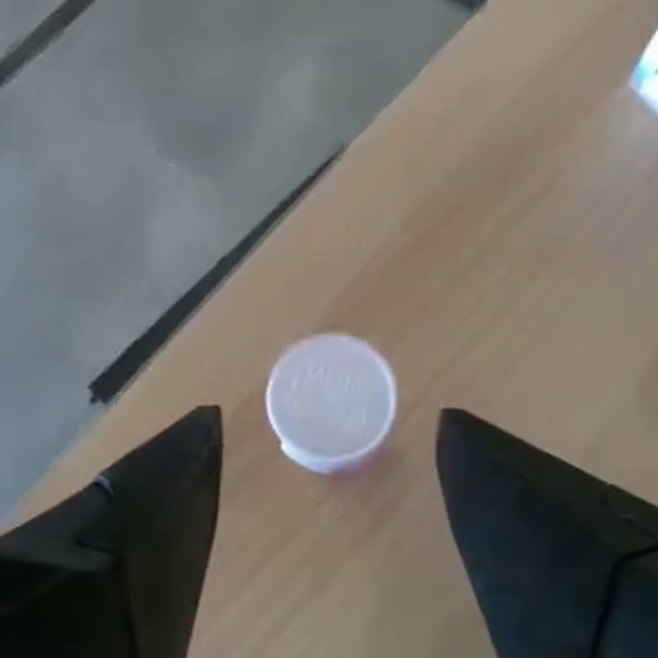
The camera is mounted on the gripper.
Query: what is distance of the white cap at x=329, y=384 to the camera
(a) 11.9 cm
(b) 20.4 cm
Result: (a)
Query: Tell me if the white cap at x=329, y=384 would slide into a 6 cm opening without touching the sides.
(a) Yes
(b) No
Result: (a)
